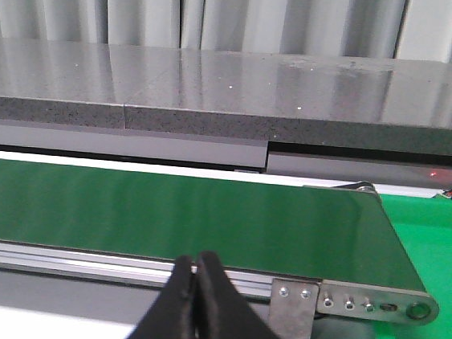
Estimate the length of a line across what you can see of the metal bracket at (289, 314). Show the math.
Actual span ≈ 3.3 cm
Edges: (268, 312), (313, 317)
Span in the image = √((313 − 268)² + (317 − 312)²) = 45 px
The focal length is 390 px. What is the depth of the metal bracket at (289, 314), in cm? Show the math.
Depth = focal length × actual span / span in the image = 390 × 3.3 / 45 = 28.6 cm
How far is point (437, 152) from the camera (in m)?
0.548
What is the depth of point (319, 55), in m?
1.159
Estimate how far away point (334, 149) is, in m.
0.596
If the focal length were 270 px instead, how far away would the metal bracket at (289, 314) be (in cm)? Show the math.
Depth = focal length × actual span / span in the image = 270 × 3.3 / 45 = 19.8 cm
